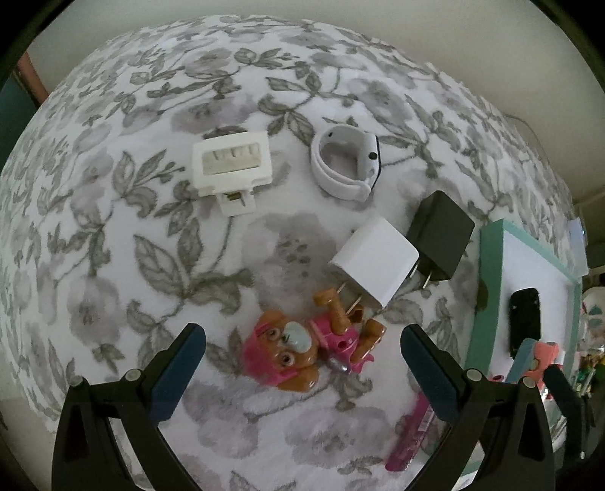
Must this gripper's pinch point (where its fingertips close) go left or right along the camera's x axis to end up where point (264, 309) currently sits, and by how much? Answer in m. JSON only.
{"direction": "left", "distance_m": 0.022}

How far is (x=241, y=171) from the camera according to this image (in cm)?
13.2

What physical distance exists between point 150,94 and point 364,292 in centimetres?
28.9

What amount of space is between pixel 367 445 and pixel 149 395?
0.153m

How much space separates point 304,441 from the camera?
12.3 cm

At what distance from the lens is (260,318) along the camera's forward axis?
129 millimetres

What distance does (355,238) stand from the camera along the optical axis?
131mm

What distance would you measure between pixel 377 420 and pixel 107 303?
215 millimetres

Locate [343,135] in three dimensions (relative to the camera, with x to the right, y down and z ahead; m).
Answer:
(0.033, -0.096, 0.161)

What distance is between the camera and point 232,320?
13.6cm

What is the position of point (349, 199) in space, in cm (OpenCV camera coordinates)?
(3.3, -4.2, 15.6)

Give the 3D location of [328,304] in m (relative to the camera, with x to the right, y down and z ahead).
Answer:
(0.014, 0.023, 0.117)

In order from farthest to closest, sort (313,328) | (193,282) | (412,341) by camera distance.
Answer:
(193,282)
(313,328)
(412,341)

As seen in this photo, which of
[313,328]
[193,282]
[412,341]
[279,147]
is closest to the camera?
[412,341]

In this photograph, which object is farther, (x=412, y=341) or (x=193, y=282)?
(x=193, y=282)

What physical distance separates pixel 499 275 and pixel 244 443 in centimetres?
22.4

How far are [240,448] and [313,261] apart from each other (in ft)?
0.468

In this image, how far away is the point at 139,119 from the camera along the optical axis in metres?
0.159

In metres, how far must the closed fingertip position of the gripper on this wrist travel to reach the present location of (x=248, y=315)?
0.033

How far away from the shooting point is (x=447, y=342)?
0.147 meters

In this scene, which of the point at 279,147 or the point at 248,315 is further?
the point at 279,147

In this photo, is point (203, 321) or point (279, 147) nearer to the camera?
point (203, 321)

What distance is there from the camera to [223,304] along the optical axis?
137 millimetres

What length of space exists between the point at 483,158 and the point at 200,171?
28.9cm

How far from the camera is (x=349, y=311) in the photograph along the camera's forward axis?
0.438ft

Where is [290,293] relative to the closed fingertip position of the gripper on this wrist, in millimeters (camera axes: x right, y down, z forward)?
(-7, -14, 13)

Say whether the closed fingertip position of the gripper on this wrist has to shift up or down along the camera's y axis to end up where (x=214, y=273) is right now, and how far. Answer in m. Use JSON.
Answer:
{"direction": "up", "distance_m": 0.026}
